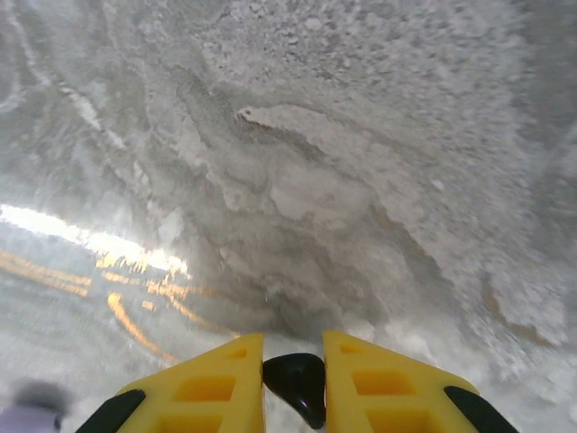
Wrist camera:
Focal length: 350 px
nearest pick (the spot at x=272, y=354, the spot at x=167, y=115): spot at x=167, y=115
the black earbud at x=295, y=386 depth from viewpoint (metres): 0.086
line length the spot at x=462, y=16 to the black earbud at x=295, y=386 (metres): 0.093
